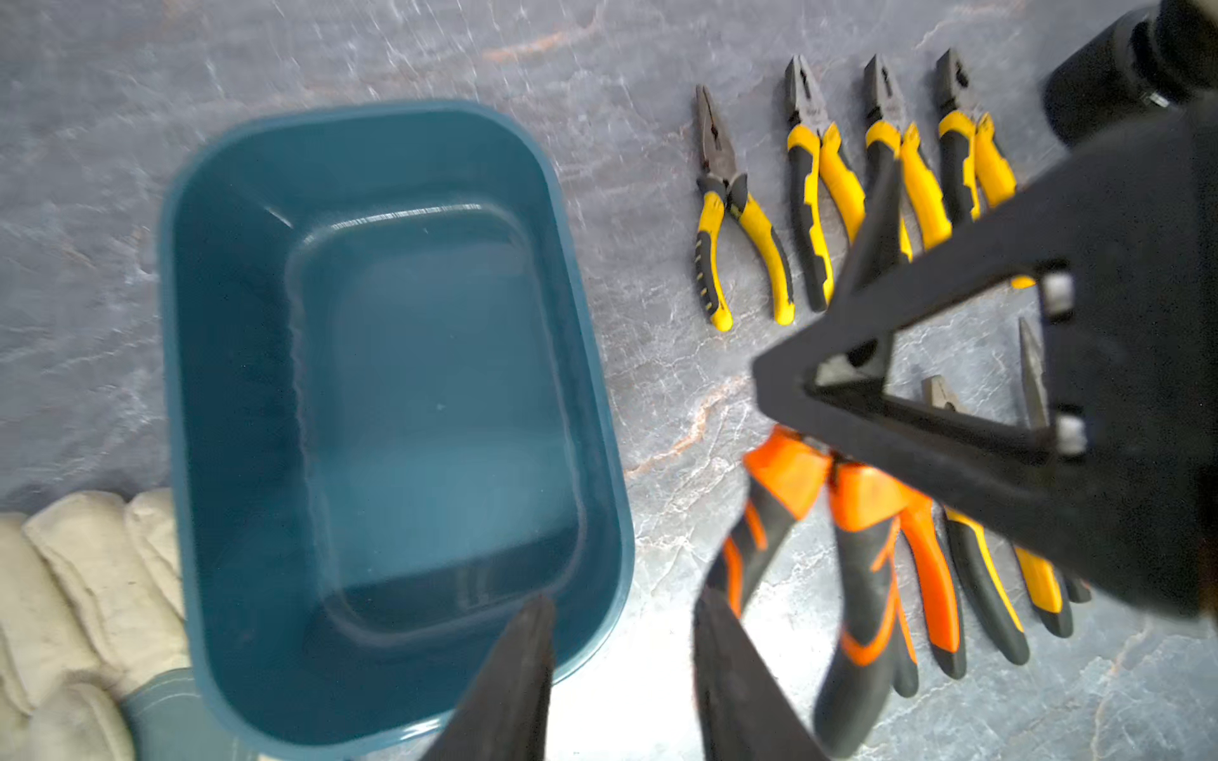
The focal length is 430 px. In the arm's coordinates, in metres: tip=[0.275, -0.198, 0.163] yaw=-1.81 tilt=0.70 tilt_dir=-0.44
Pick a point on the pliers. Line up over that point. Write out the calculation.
Pliers: at (720, 183)
Going straight down, the gripper lands at: (570, 532)
Offset right in the picture ~ 0.091 m
Offset up in the picture ~ 0.200 m
Picture right, in the arm's axes = (cos(yaw), sin(yaw)) = (cos(-1.81), sin(-1.81)) = (-0.237, -0.972)
Picture up, in the arm's axes = (-sin(yaw), cos(yaw)) = (0.972, -0.237)
Move = offset right * picture right + offset up * picture up = 0.091 * (-0.237, -0.972) + 0.200 * (0.972, -0.237) = (0.173, -0.136) m
New position = tip + move = (0.275, -0.198) + (0.173, -0.136) = (0.448, -0.334) m
Length of the move = sqrt(0.173**2 + (-0.136)**2) = 0.220 m
Lined up to begin with (within 0.02 m)? 0.220 >= 0.02, so no
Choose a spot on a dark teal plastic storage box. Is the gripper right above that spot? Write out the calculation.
Dark teal plastic storage box: at (399, 487)
Going straight down, the gripper lands at: (570, 532)
Offset right in the picture ~ -0.090 m
Offset up in the picture ~ 0.023 m
Picture right, in the arm's axes = (cos(yaw), sin(yaw)) = (cos(-1.81), sin(-1.81)) = (-0.237, -0.972)
Picture up, in the arm's axes = (-sin(yaw), cos(yaw)) = (0.972, -0.237)
Move = offset right * picture right + offset up * picture up = -0.090 * (-0.237, -0.972) + 0.023 * (0.972, -0.237) = (0.044, 0.082) m
New position = tip + move = (0.275, -0.198) + (0.044, 0.082) = (0.319, -0.116) m
Length of the move = sqrt(0.044**2 + 0.082**2) = 0.093 m
Lined up (within 0.02 m)? 0.093 >= 0.02, so no
